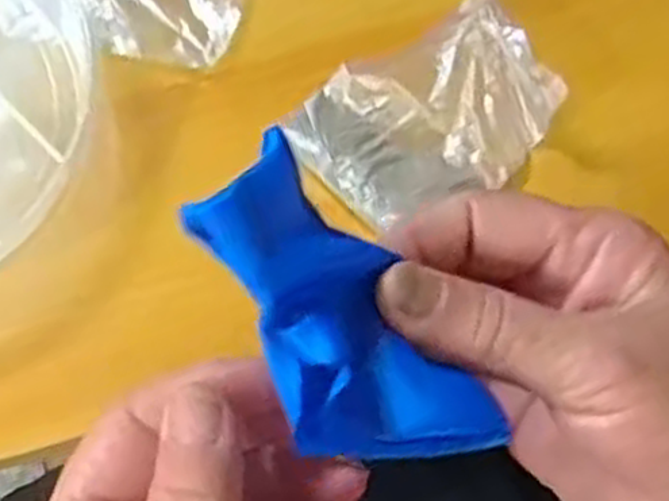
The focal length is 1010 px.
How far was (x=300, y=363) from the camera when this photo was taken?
0.750ft

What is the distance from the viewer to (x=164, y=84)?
50.8 centimetres

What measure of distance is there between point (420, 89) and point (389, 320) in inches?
10.49

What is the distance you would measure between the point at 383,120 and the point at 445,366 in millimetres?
258

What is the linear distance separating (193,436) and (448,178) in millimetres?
278

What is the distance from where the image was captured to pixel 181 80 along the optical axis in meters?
0.507

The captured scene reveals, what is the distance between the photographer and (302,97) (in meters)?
0.507

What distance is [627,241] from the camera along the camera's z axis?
0.890 ft

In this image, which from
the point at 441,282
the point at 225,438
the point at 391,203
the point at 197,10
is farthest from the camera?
the point at 197,10

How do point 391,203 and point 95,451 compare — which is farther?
point 391,203

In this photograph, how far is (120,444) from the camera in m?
0.240

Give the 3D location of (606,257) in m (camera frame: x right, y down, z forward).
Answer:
(0.070, 0.002, 0.270)

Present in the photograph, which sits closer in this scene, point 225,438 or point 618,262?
point 225,438

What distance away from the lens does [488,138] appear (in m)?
0.496

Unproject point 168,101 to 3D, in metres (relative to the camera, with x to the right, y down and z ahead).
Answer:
(-0.083, -0.073, 0.505)

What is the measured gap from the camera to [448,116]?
1.624 feet

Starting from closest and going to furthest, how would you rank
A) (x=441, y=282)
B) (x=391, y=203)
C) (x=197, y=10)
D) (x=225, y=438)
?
(x=225, y=438), (x=441, y=282), (x=391, y=203), (x=197, y=10)

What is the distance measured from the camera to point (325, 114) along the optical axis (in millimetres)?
499

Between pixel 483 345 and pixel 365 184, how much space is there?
0.230 m

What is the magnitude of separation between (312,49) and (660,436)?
1.063ft

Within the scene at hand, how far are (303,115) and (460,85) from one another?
7.6cm

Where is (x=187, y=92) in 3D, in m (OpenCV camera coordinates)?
(-0.073, -0.078, 0.506)
